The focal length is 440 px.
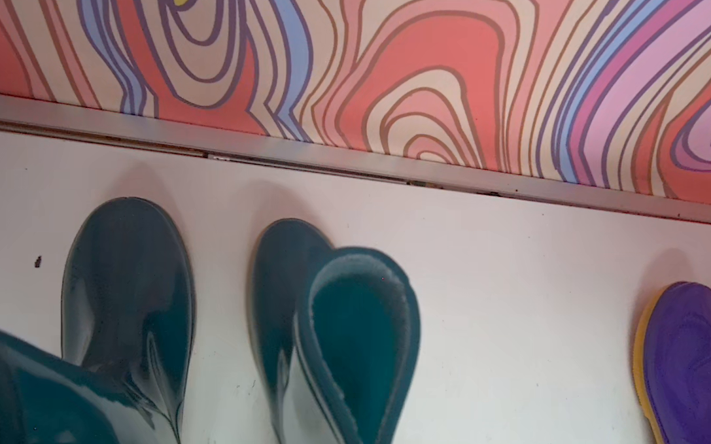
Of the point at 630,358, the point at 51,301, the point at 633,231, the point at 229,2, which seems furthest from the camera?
the point at 633,231

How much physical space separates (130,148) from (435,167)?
0.278 metres

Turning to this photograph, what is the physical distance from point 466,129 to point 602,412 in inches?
10.95

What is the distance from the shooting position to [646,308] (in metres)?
0.420

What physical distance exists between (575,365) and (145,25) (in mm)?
439

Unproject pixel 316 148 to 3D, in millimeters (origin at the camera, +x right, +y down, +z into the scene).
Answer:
(-36, -64, 424)

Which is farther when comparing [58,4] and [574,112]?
[574,112]

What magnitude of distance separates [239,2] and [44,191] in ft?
0.675

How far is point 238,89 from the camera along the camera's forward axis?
0.364 m

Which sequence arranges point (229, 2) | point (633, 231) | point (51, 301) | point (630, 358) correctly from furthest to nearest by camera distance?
point (633, 231), point (630, 358), point (51, 301), point (229, 2)

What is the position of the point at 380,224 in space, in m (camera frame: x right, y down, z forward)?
(0.023, 0.004, 0.400)

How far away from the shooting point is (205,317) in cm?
34.3

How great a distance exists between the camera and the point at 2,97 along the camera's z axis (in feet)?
1.227

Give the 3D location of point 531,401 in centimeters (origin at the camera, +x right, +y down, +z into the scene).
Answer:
(15.9, 15.2, 38.1)

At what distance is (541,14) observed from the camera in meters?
0.294

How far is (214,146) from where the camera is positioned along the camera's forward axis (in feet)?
1.311

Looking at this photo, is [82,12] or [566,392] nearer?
[82,12]

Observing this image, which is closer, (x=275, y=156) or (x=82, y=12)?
(x=82, y=12)

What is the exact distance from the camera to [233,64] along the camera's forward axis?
0.339 metres

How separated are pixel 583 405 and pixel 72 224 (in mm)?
459

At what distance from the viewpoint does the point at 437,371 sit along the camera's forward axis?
37.0 centimetres

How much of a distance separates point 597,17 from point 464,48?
3.36 inches

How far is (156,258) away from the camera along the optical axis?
11.84 inches
